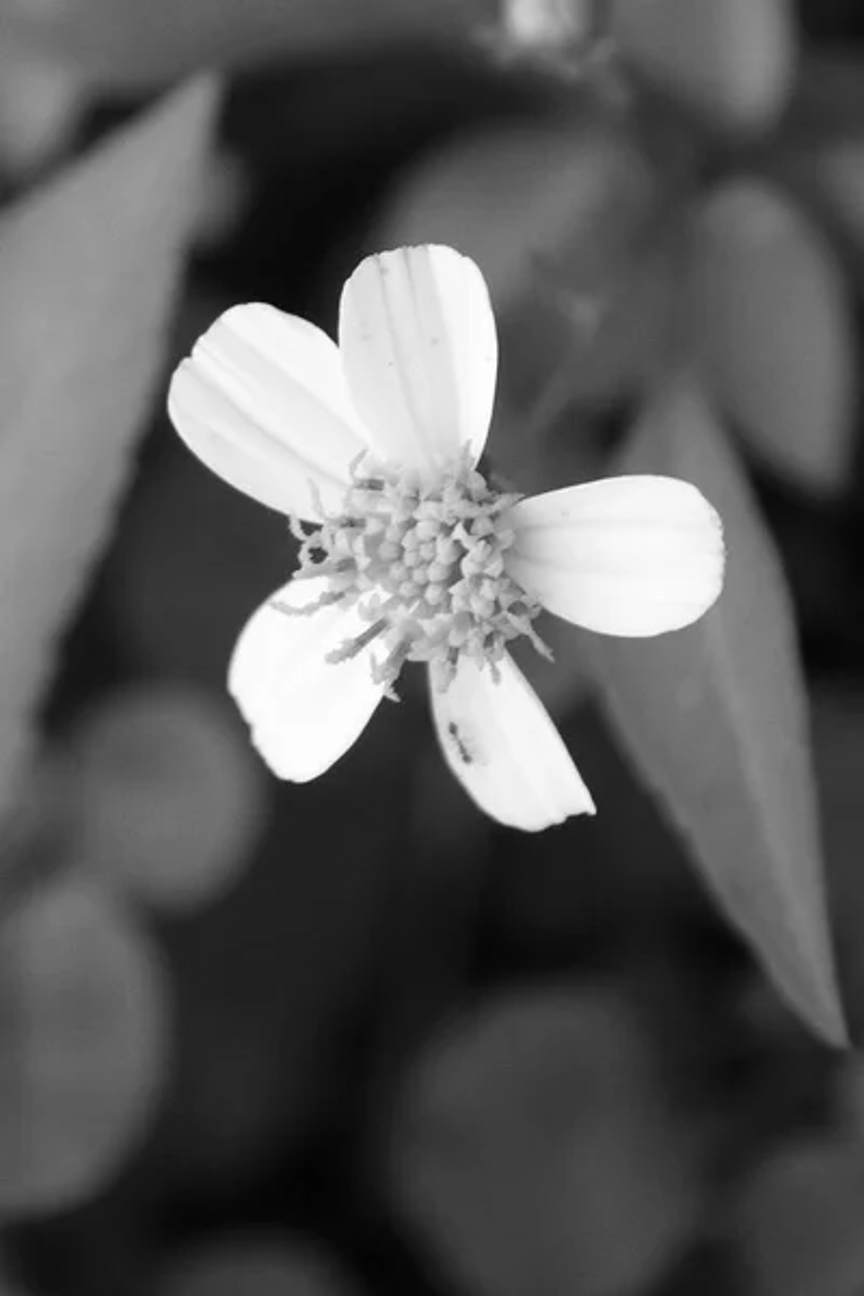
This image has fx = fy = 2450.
The camera sees the leaf at <733, 722> at a depth of 4.7 in.
The camera sees the white flower at a depth of 4.6 in.
The camera sees the flower petal at <420, 355> at a depth of 4.4 in.
The camera sees the point at <20, 612> at a depth of 5.0 in.
The camera sees the point at <329, 355> at a depth of 4.5 in.
The camera sees the point at <478, 234> at a depth of 6.1 in.
The camera is separated from the point at <832, 437> by 5.9 in.
The white flower at <420, 532> and the flower petal at <420, 355> are 0.4 in apart.
